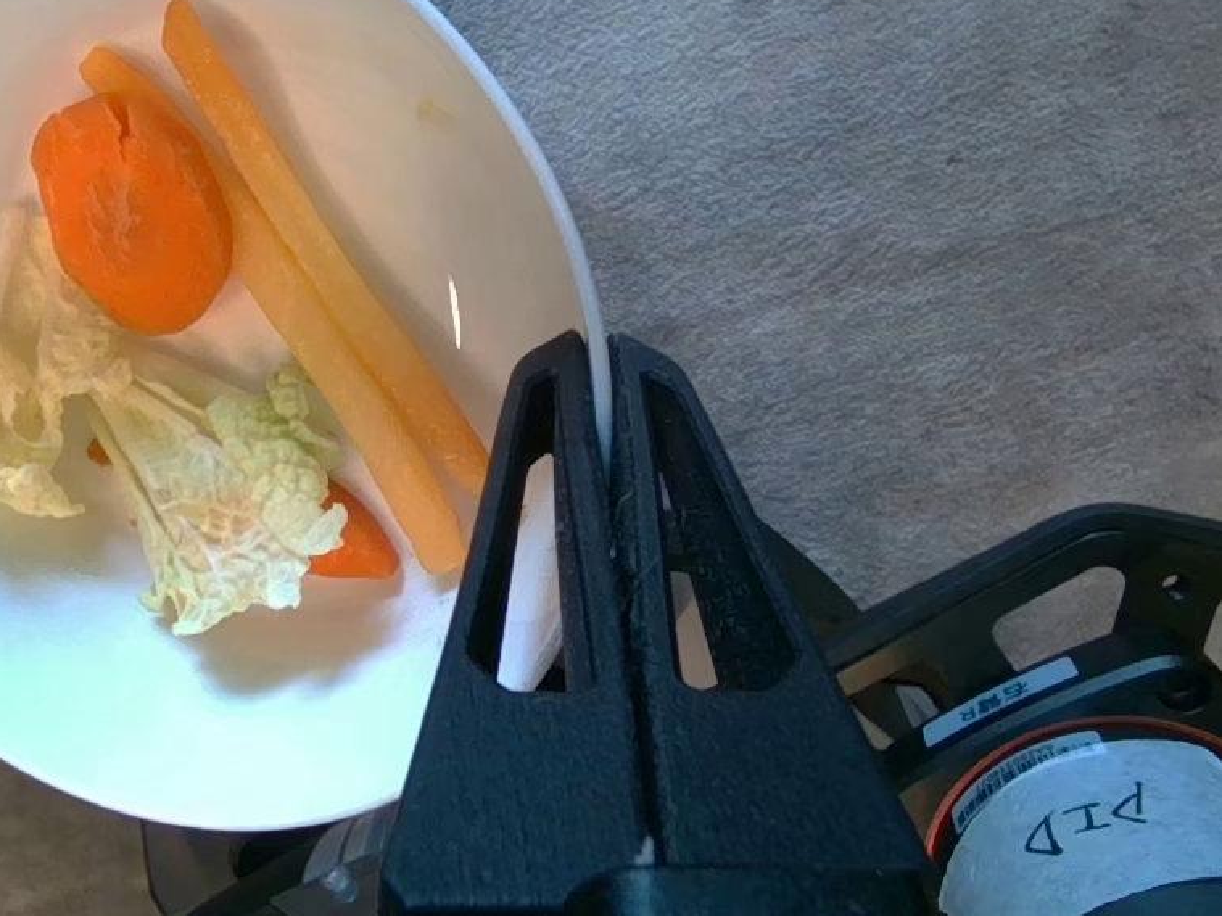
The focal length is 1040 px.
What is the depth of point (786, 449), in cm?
78.9
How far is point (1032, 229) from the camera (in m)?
0.709
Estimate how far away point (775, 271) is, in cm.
74.8
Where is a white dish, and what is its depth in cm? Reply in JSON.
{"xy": [234, 728], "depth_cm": 16.2}
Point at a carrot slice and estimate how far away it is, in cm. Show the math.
Pixel: (127, 185)
Edges: (93, 99), (176, 331)
Size in the image = sqrt((176 - 93)**2 + (331 - 99)**2) = 246 px
True size ~ 3.5 cm
Distance from the camera = focal length * true size / size in the image = 1040 * 3.5 / 246 = 14.8 cm
